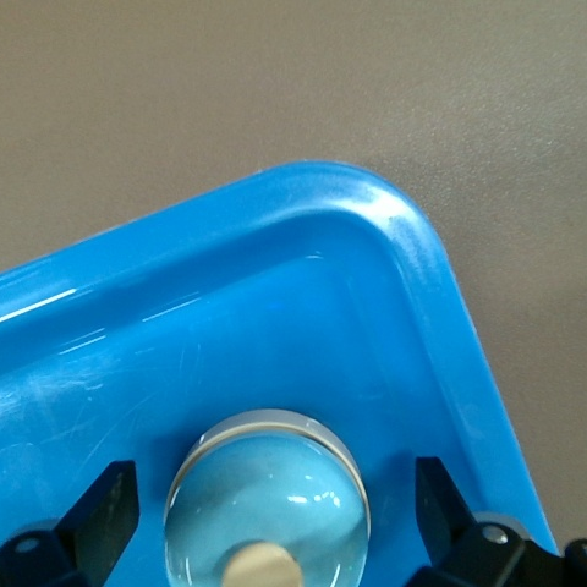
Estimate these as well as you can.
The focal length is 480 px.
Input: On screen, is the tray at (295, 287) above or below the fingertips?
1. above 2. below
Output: 1. above
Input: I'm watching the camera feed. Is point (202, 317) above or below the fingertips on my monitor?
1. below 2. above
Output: 2. above
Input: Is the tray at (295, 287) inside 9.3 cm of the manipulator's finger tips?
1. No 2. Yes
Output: 2. Yes
